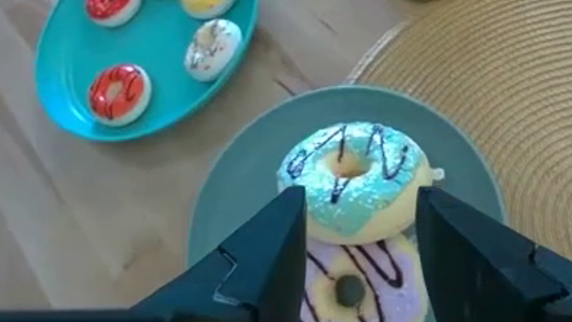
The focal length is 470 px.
* **spatial distance point column 34, row 239 to point column 350, row 15 (cm):** 28.6
* **measured depth of point column 237, row 175 (cm):** 31.2
* **camera depth of point column 13, row 110 (cm):** 42.8
* **nearest pick (point column 350, row 15, point column 491, row 179):** point column 491, row 179
* **closer to viewer point column 338, row 136 vs point column 67, row 101:** point column 338, row 136
